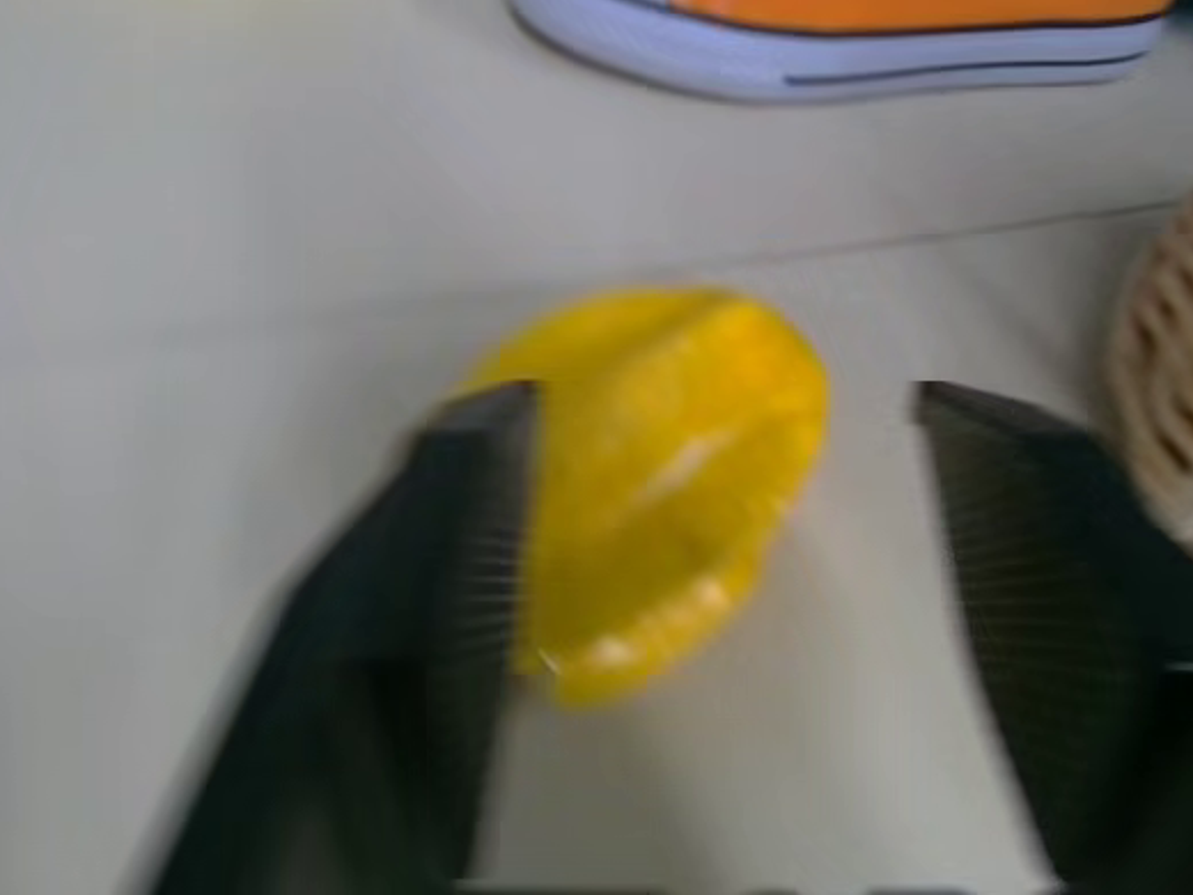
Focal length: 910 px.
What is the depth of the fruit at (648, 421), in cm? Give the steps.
True size ≈ 6.9 cm
Opposite edges: (623, 293), (695, 651)
Apparent size = √((695 − 623)² + (651 − 293)²) = 365 px
Depth = focal length × true size / apparent size = 910 × 6.9 / 365 = 17.2 cm
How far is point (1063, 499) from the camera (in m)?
0.073
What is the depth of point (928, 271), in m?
0.281
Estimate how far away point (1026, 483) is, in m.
0.077
